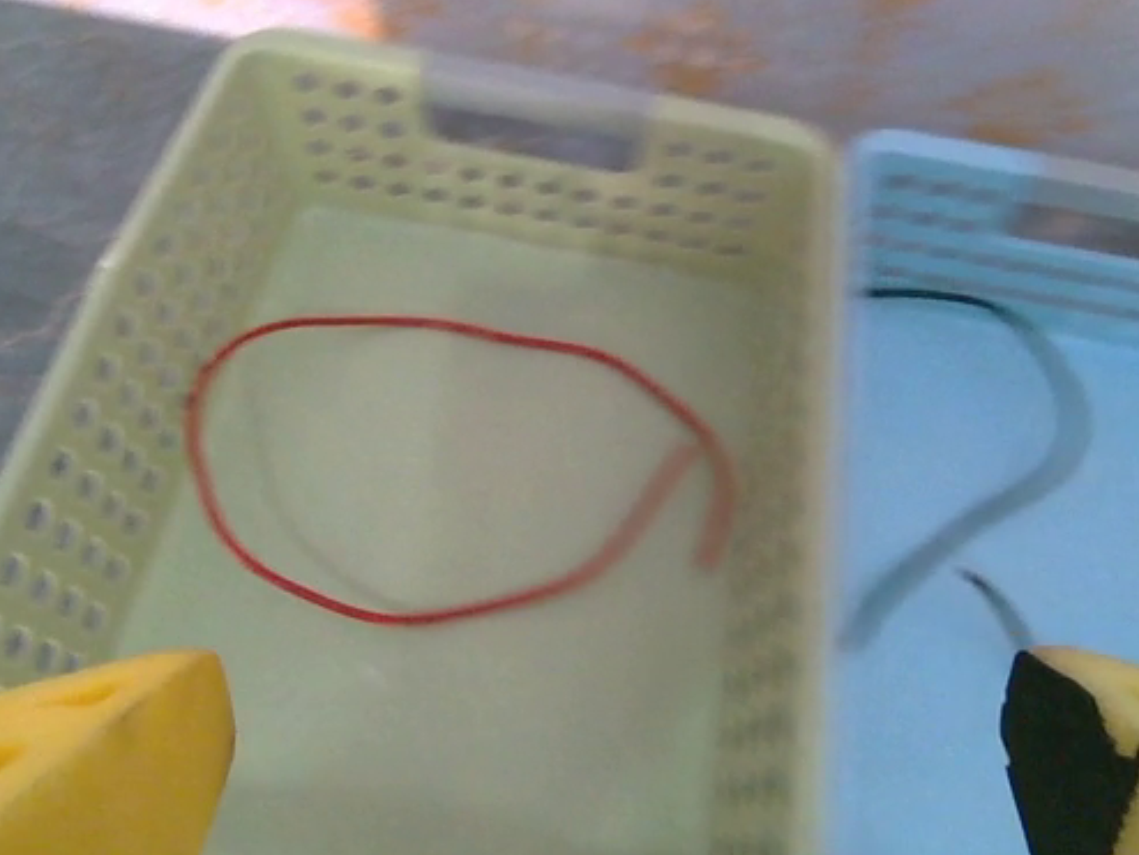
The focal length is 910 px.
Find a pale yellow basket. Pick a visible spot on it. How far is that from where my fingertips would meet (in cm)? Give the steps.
Where the fingertips would meet: at (604, 697), depth: about 9.4 cm
Pale yellow basket: at (600, 750), depth: about 28.1 cm
Forward = object depth - fingertip depth = 28.1 - 9.4 = 18.7 cm
Right of the fingertips: about 0.1 cm
Down from the fingertips: about 8.6 cm
Distance = sqrt(forward^2 + right^2 + down^2) = sqrt(18.7^2 + 0.1^2 + 8.6^2) = 20.6 cm
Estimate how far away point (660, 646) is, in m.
0.298
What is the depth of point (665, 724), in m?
0.286
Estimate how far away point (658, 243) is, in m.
0.357
